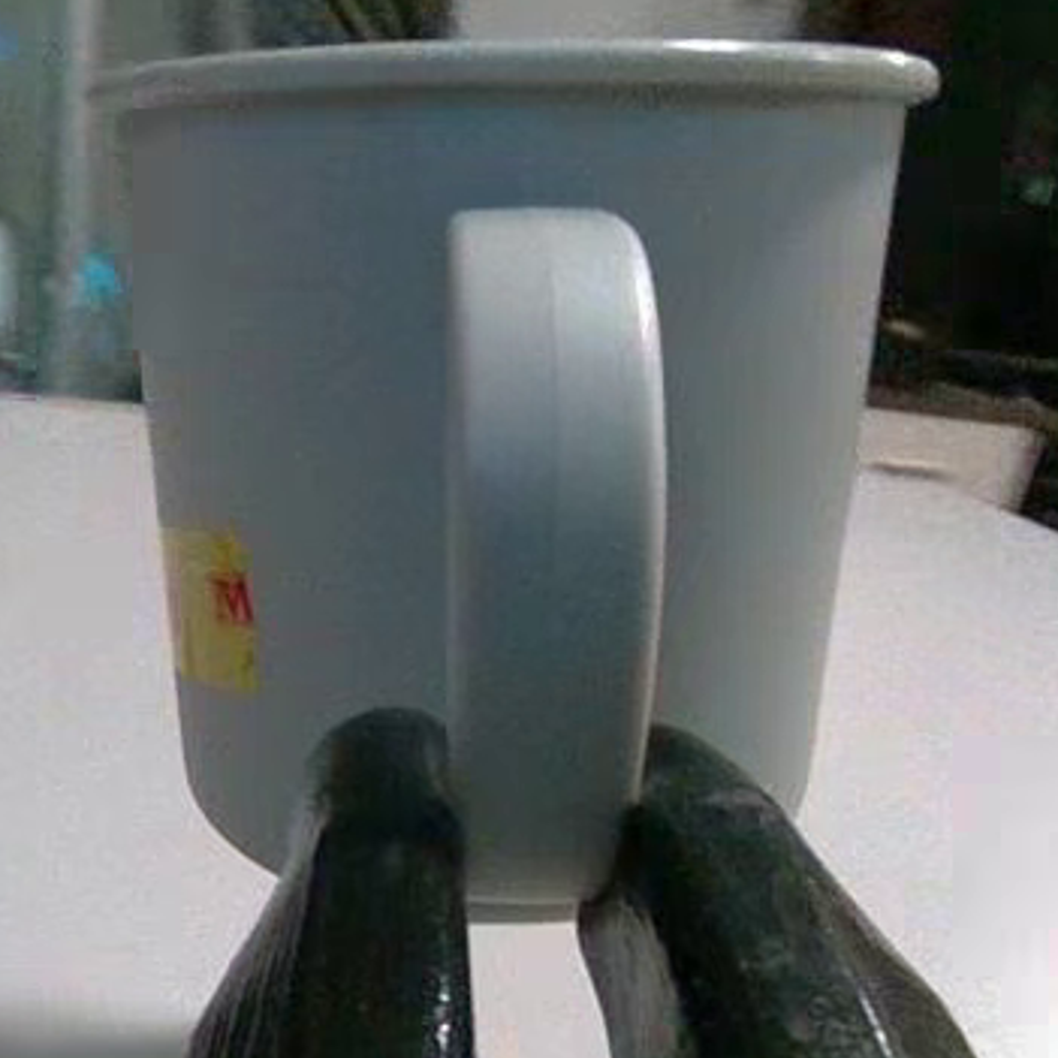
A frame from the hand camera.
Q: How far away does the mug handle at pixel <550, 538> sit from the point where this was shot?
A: Around 0.078 m.
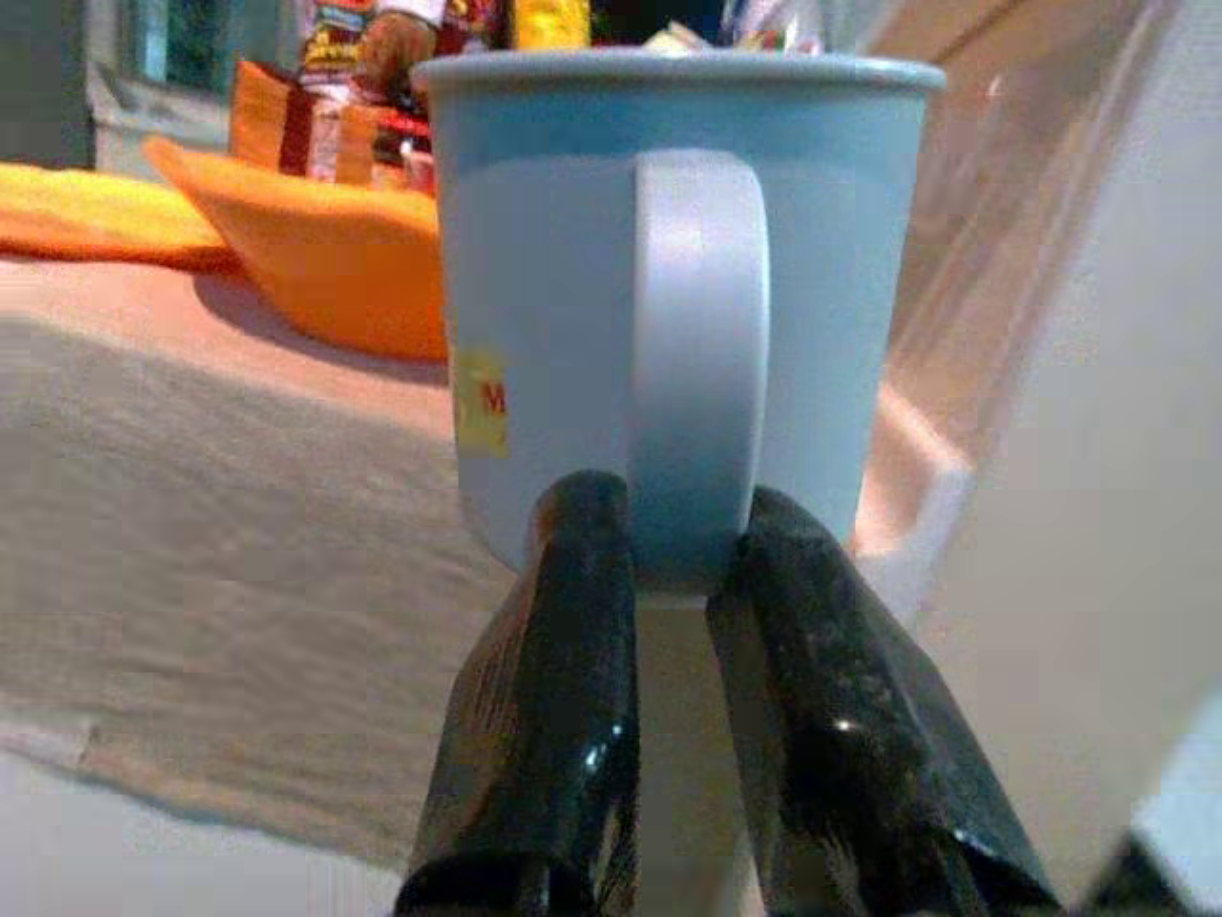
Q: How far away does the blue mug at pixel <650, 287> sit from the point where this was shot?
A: Around 0.082 m.
